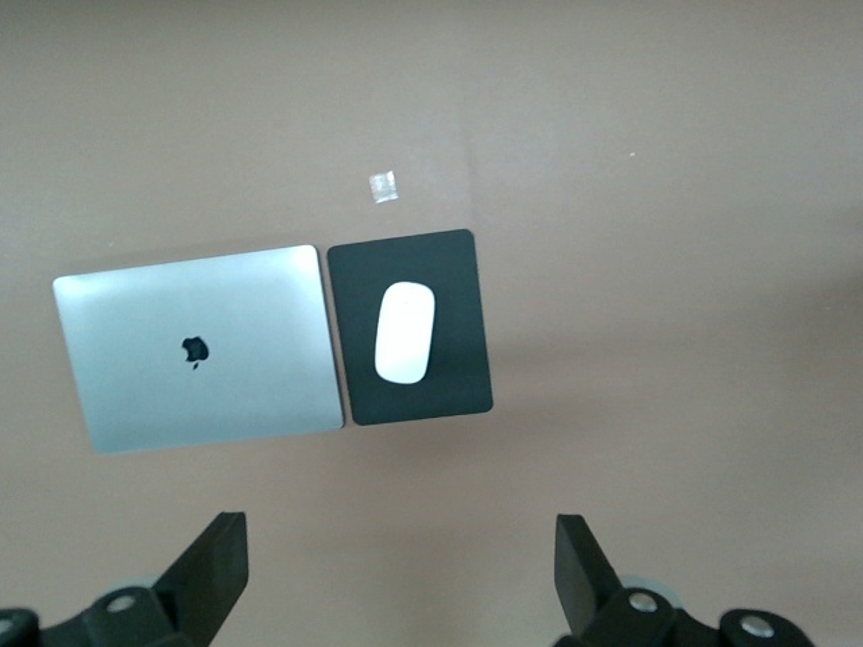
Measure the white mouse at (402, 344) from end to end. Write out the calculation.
True size ≈ 11.5 cm
Edge pixels: (397, 383), (411, 282)
Size in pixels = sqrt((411 - 397)^2 + (383 - 282)^2) = 102 px
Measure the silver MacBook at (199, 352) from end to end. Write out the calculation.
True size ≈ 30.5 cm
Edge pixels: (74, 369), (329, 336)
Size in pixels = sqrt((329 - 74)^2 + (369 - 336)^2) = 257 px
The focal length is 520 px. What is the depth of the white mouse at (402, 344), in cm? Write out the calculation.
Distance from the camera = focal length * true size / size in pixels = 520 * 11.5 / 102 = 58.6 cm
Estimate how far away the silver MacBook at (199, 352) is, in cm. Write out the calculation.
Distance from the camera = focal length * true size / size in pixels = 520 * 30.5 / 257 = 61.7 cm
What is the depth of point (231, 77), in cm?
54.8
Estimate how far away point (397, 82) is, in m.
0.54
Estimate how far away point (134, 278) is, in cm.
58.1
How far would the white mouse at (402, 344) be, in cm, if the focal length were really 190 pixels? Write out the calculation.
Distance from the camera = focal length * true size / size in pixels = 190 * 11.5 / 102 = 21.4 cm
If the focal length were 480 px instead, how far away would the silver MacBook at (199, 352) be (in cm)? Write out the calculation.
Distance from the camera = focal length * true size / size in pixels = 480 * 30.5 / 257 = 57.0 cm
